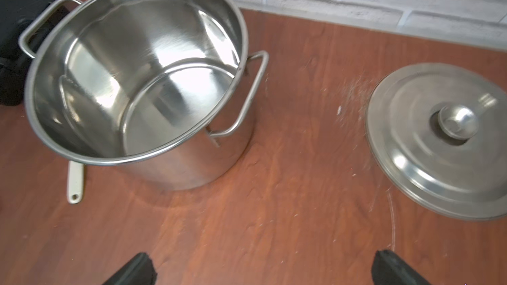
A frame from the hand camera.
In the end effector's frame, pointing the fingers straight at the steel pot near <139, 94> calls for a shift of 9.6 inches left and 1.6 inches down.
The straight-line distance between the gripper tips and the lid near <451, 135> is 15.4 inches.
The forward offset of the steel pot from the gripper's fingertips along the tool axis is 14.2 inches.
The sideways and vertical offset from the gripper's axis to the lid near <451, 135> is 11.3 inches right and 2.7 inches down.
